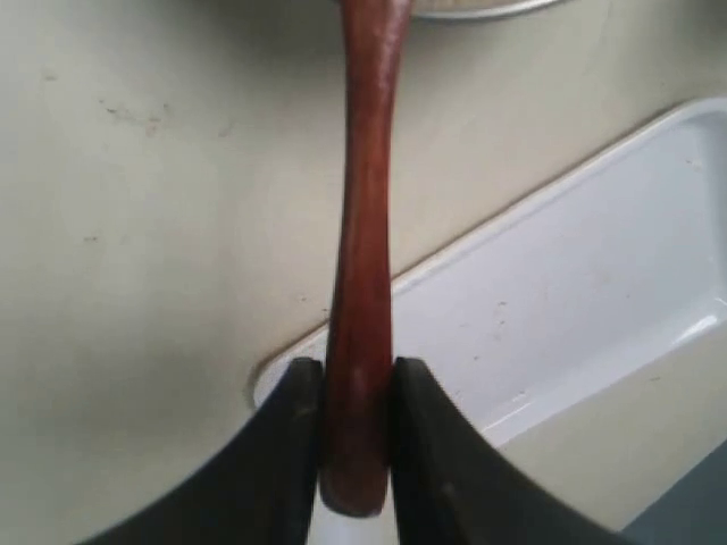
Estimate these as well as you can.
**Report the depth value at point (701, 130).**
24.7 centimetres.

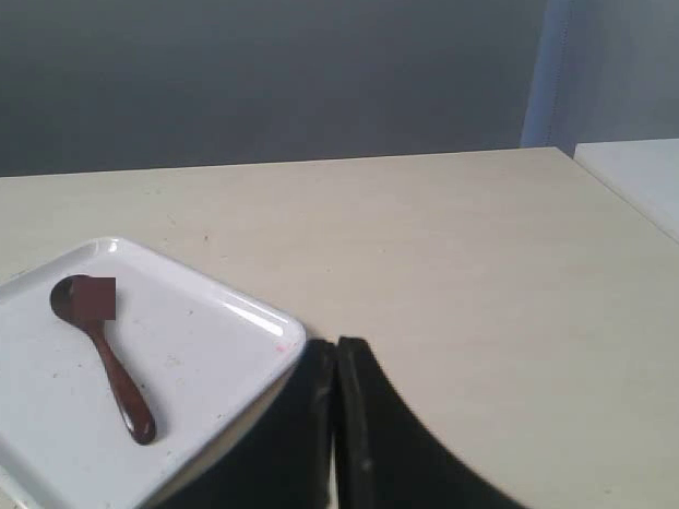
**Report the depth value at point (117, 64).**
76.8 centimetres.

